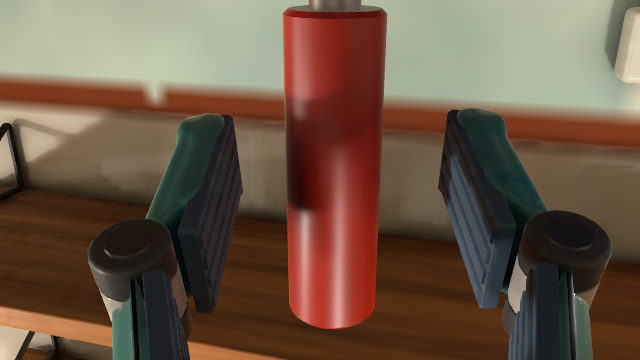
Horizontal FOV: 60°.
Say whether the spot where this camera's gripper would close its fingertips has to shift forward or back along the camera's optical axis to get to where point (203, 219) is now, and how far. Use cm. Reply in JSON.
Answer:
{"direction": "back", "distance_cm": 2.6}

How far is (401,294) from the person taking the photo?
0.528 meters

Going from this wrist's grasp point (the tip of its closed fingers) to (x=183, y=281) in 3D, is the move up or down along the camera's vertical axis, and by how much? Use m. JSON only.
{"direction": "down", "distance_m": 0.022}

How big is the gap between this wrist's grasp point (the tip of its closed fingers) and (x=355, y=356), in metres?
0.341

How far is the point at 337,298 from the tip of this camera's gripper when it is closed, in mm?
31

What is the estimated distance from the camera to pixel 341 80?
0.121m

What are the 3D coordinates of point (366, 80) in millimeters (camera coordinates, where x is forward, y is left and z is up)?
(123, -10, 22)

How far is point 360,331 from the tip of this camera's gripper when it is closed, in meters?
0.364

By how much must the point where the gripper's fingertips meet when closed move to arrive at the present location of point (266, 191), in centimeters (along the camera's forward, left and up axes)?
(53.4, 7.0, -1.4)

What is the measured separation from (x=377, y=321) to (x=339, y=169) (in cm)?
38.5

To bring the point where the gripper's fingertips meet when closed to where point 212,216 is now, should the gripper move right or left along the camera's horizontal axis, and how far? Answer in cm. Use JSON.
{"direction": "left", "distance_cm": 2.8}

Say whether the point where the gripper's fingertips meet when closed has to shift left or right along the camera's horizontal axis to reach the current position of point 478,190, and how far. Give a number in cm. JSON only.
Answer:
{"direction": "right", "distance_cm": 2.8}

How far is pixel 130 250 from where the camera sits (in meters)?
0.099

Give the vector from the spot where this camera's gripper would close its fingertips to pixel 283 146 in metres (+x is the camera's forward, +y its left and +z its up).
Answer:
(0.506, 0.047, 0.039)

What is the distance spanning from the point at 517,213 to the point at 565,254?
0.051 feet

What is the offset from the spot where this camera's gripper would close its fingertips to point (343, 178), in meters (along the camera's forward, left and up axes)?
(-0.007, 0.000, 0.000)

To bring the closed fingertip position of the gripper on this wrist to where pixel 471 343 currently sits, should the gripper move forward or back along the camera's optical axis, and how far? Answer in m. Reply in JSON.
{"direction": "forward", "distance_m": 0.324}

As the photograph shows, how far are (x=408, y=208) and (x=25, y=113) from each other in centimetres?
50.7

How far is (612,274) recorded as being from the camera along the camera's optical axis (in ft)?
1.841

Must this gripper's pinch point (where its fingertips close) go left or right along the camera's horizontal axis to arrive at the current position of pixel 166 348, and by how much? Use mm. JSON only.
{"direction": "left", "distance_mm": 28}
